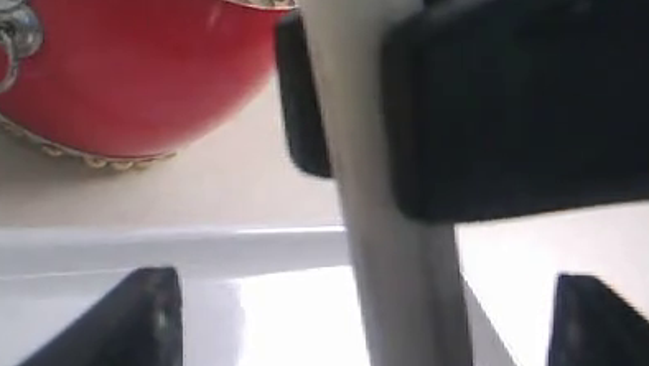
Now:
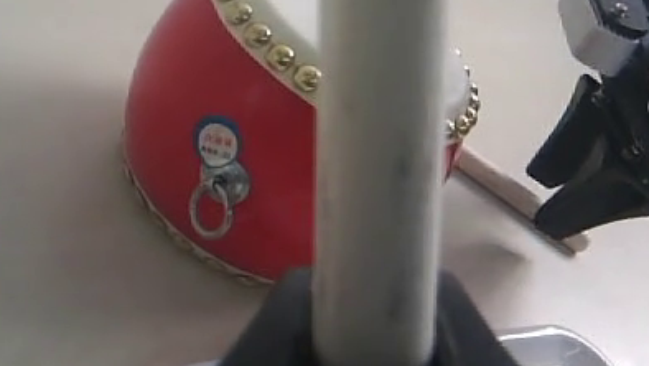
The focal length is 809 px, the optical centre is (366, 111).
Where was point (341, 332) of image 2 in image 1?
moved
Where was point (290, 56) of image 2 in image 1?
out of view
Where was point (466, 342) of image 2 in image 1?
on the gripper
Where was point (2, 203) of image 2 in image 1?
out of view
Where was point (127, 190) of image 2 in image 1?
out of view
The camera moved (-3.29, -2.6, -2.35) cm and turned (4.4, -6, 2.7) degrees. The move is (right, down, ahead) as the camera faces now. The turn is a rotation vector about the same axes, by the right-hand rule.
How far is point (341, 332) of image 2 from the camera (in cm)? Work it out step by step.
Match in image 1: it moved, so can't triangulate
Depth ≈ 8.4 cm
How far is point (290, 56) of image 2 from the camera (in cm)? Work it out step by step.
Match in image 1: out of view, so can't triangulate
Depth ≈ 28.1 cm
